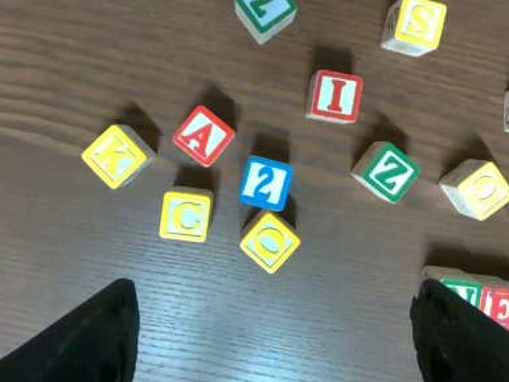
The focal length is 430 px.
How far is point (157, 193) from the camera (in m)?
0.30
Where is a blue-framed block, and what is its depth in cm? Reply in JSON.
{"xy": [259, 200], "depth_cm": 27.6}
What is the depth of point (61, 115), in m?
0.30
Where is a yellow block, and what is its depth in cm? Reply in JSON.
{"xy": [271, 242], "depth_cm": 27.8}
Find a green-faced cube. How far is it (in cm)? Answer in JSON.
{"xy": [265, 5], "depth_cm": 27.2}
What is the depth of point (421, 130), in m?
0.31
